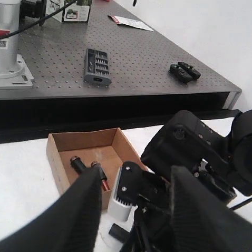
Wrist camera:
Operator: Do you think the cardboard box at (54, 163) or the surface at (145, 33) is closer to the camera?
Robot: cardboard box at (54, 163)
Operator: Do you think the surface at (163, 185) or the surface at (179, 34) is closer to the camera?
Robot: surface at (163, 185)
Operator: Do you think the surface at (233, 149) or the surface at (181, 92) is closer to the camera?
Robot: surface at (233, 149)
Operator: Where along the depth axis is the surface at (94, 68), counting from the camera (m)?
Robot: 0.693
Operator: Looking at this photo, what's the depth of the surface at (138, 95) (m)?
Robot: 0.696
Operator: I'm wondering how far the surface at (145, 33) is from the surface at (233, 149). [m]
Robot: 1.034
